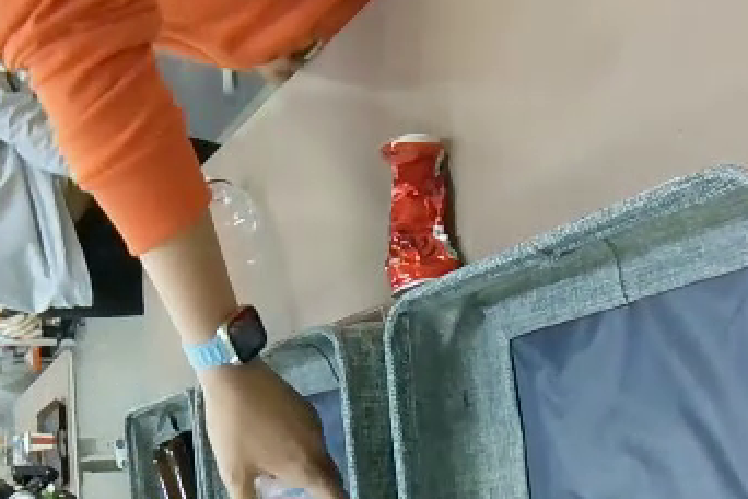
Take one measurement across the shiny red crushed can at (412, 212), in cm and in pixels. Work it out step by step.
Actual size ≈ 4.6 cm
Edge pixels: (392, 216), (450, 207)
Size in the image = sqrt((450 - 392)^2 + (216 - 207)^2) = 59 px
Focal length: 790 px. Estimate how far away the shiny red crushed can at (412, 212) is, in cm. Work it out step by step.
Depth = focal length * actual size / size in the image = 790 * 4.6 / 59 = 61.6 cm
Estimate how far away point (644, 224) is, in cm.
38.4
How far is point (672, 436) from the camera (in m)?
0.415
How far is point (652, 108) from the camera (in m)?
0.441
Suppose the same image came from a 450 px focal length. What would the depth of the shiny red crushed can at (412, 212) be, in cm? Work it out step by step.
Depth = focal length * actual size / size in the image = 450 * 4.6 / 59 = 35.1 cm
